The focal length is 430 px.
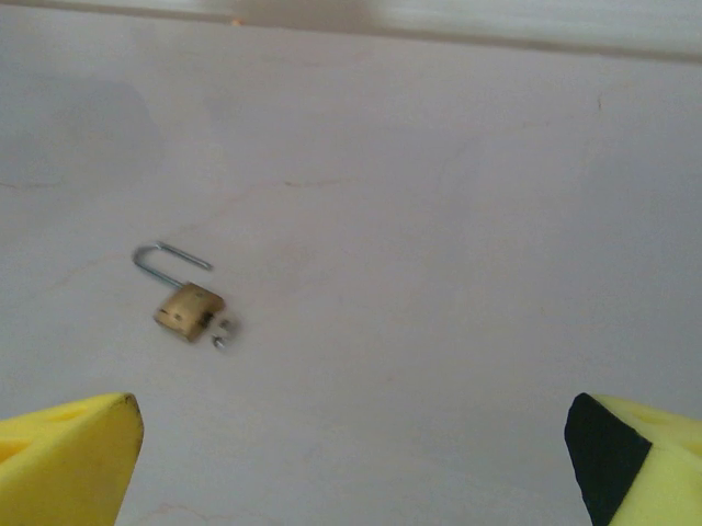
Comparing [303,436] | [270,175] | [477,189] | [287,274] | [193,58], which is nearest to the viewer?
[303,436]

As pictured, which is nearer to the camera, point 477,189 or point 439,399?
point 439,399

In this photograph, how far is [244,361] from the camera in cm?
22.9

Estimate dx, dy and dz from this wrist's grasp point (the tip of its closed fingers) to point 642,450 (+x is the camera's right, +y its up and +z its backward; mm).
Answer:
(48, 2, 23)

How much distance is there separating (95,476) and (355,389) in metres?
0.146

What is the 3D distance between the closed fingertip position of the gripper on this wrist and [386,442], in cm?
11.7

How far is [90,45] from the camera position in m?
0.491

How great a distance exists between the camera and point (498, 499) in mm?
180

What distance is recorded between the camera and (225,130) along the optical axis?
0.362m

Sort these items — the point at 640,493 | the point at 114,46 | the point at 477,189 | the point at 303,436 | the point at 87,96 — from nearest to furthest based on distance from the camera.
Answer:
1. the point at 640,493
2. the point at 303,436
3. the point at 477,189
4. the point at 87,96
5. the point at 114,46

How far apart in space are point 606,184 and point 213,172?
0.280 meters

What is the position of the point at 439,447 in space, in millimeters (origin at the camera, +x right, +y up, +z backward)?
(41, -84, -195)

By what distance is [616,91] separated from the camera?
0.350 metres

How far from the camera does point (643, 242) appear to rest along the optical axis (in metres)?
0.256

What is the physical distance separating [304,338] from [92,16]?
55.6cm

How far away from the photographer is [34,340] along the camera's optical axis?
24.9cm

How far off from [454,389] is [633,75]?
12.94 inches

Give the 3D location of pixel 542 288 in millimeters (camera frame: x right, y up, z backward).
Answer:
(109, -14, -242)

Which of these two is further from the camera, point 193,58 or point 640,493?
point 193,58

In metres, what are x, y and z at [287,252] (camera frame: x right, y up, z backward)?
(-0.039, 0.007, -0.274)

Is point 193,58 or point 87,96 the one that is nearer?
point 87,96

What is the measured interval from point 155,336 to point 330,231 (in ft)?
0.401

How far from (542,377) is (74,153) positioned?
0.389 metres

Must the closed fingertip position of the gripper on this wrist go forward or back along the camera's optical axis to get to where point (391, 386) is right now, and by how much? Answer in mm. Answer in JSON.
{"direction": "forward", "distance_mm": 120}

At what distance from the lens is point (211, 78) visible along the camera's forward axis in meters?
0.419

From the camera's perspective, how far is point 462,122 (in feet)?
1.122

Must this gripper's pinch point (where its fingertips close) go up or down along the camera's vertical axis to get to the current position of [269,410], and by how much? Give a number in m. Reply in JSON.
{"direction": "down", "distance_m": 0.039}
